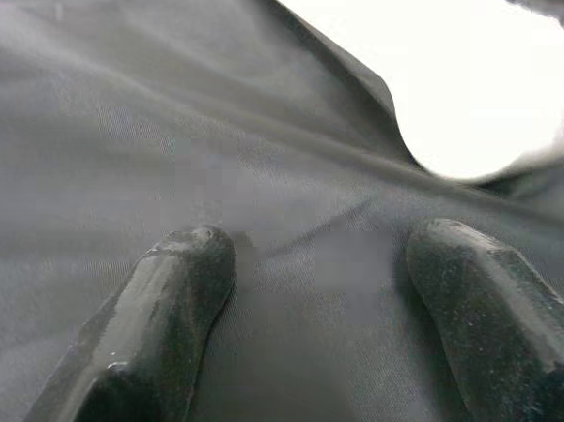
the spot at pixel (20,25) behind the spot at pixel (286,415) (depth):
0.09 metres
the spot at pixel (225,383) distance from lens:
0.09 metres
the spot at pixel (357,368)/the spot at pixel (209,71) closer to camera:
The spot at pixel (357,368)
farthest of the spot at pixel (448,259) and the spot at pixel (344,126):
The spot at pixel (344,126)
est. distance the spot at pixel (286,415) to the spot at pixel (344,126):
0.10 metres
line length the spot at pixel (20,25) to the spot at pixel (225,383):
0.19 metres
